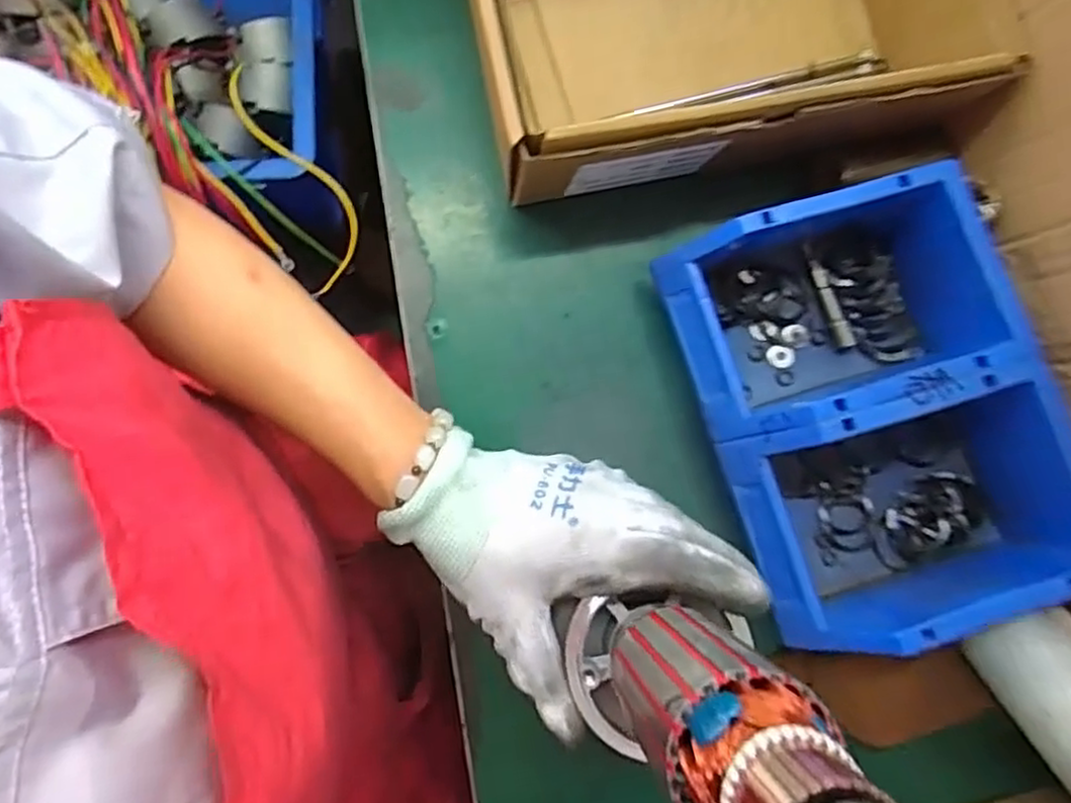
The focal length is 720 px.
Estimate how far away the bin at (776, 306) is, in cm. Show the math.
Endpoints: (684, 359), (1004, 263)
True size ≈ 18.2 cm
Size in pixels = sqrt((1004 - 684)^2 + (359 - 263)^2) = 334 px
Distance from the camera = focal length * true size / size in pixels = 720 * 18.2 / 334 = 39.2 cm
